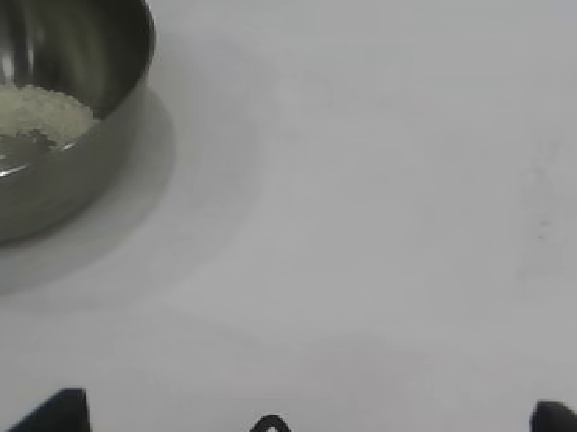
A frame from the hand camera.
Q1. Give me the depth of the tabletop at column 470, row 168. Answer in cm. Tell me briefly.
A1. 48.4 cm from the camera.

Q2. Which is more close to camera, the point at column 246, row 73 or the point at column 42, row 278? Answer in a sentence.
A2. Pretty sure it's the point at column 42, row 278.

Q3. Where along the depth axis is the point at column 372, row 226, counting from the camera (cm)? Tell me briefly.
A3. 44.9 cm, roughly.

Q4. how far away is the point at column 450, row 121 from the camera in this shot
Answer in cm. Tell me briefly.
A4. Close to 51.6 cm.

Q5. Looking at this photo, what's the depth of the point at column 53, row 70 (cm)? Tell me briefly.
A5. Roughly 49.9 cm.

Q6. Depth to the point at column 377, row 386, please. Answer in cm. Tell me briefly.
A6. Around 37.4 cm.

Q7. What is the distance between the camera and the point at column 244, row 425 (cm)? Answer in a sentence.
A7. The point at column 244, row 425 sits about 35.9 cm away.

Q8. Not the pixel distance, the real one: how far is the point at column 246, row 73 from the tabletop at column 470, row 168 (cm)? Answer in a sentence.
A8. That's roughly 17.1 cm.

